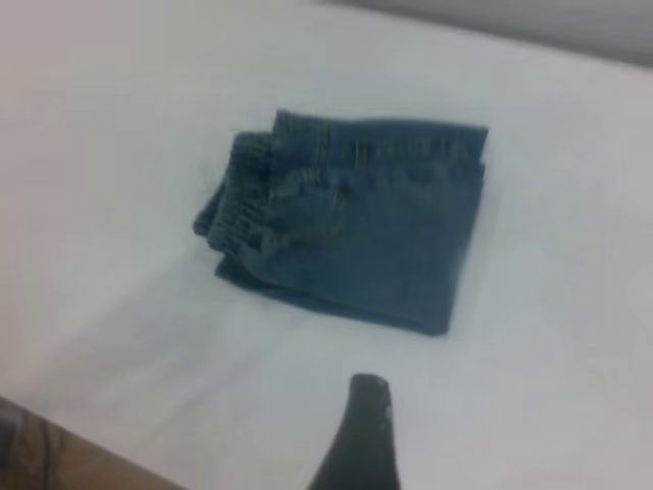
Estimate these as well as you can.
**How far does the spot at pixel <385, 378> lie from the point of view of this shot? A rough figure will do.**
0.60 m.

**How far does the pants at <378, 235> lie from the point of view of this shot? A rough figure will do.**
0.63 m.

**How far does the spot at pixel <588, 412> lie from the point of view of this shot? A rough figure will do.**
0.55 m.

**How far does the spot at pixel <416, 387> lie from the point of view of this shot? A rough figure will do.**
0.59 m.

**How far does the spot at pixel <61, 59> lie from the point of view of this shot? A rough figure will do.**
0.85 m.

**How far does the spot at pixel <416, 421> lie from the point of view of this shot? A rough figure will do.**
0.58 m.

